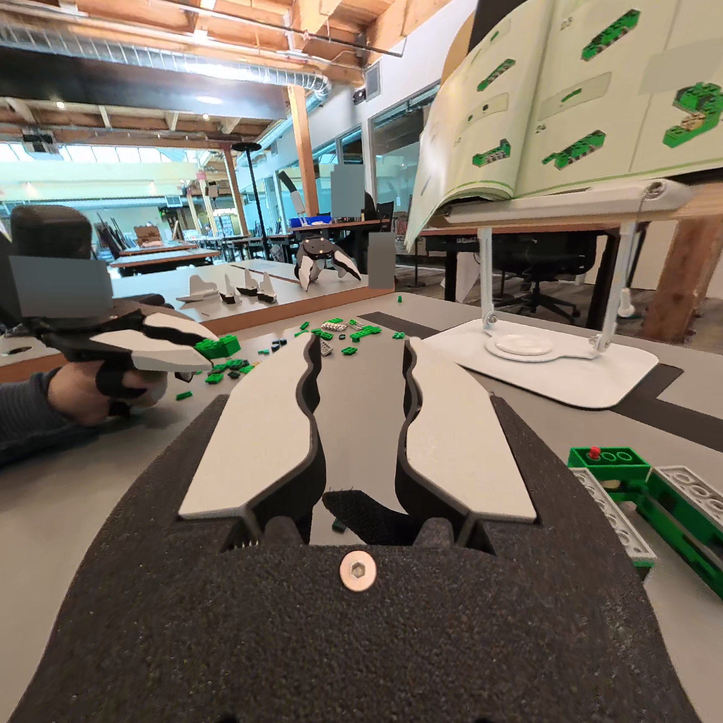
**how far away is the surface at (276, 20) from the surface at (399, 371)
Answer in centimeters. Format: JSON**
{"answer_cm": 597}

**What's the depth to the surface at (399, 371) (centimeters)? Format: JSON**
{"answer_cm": 36}

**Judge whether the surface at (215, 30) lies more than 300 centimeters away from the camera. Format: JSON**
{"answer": true}

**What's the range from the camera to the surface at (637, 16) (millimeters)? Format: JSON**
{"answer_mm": 229}

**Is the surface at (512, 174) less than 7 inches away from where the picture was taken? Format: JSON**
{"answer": false}

